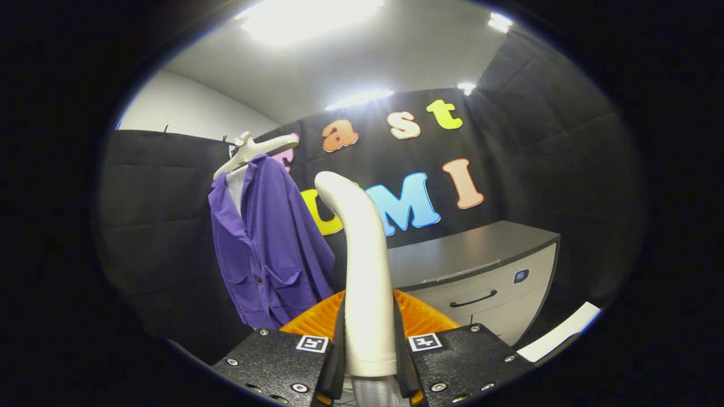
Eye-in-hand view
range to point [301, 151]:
1.097 meters
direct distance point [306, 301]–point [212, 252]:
0.835 meters
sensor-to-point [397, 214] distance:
0.872 meters
